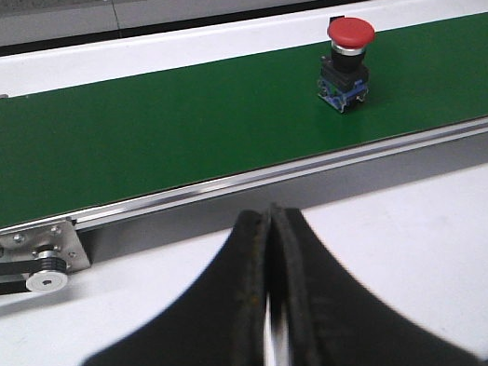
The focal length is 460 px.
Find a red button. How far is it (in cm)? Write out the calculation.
Pixel: (350, 32)
Opposite edges: (328, 33), (374, 33)
Size in the image = 374 - 328 = 46 px
True size ≈ 3.6 cm
Depth = focal length × true size / size in the image = 460 × 3.6 / 46 = 36.0 cm
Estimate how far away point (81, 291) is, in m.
0.362
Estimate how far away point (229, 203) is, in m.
0.422
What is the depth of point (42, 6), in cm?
55.0
